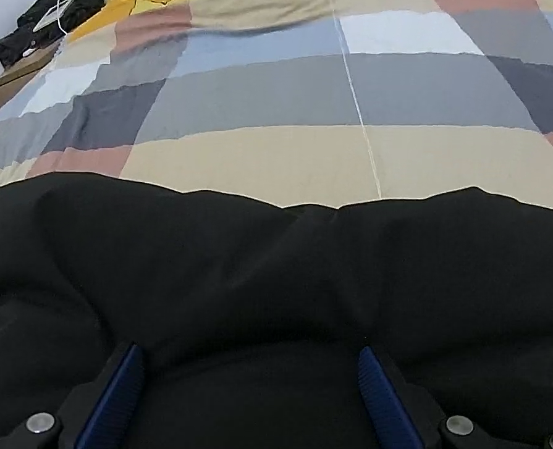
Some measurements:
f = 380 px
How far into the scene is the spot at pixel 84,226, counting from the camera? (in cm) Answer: 12.2 cm
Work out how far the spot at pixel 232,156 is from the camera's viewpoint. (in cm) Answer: 35.4 cm
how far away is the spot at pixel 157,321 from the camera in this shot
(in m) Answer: 0.110 m
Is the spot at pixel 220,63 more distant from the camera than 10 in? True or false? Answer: true
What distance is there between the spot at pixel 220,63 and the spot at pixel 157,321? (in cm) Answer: 48.0 cm
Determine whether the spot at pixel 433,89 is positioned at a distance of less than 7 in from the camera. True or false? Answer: false
